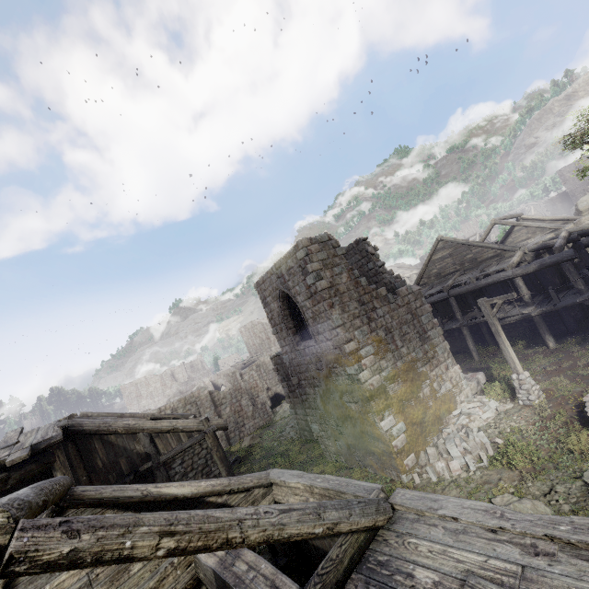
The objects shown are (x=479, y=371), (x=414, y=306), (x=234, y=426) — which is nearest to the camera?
(x=414, y=306)

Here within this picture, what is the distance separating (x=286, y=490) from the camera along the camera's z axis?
796 cm

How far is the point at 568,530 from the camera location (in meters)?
3.49

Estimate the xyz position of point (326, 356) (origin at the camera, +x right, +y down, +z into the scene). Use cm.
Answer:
(146, 286, 1357)

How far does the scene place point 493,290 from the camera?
2058 cm

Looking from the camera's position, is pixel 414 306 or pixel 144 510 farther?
pixel 414 306

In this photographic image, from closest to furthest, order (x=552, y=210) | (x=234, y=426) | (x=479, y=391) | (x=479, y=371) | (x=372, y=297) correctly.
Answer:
(x=372, y=297) < (x=479, y=391) < (x=479, y=371) < (x=234, y=426) < (x=552, y=210)

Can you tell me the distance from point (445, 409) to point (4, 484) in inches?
644

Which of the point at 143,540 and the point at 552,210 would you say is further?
the point at 552,210

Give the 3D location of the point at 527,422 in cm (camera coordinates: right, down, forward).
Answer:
(915, 504, 1155)

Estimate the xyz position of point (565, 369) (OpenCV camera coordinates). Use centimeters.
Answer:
(1286, 356, 1398)

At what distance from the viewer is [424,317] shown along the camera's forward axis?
1477 cm

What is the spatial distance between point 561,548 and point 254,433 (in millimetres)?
26383

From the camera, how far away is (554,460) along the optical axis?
9.09 m

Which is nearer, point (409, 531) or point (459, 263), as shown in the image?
point (409, 531)

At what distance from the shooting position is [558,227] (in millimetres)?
24000

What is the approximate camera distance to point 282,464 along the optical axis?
1811cm

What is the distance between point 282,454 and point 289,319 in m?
11.0

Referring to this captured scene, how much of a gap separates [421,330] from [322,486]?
9.92 meters

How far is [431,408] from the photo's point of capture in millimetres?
13258

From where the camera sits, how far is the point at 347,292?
1309cm

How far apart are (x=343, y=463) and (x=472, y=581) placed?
41.6 feet

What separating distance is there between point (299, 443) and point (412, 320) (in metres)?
12.4
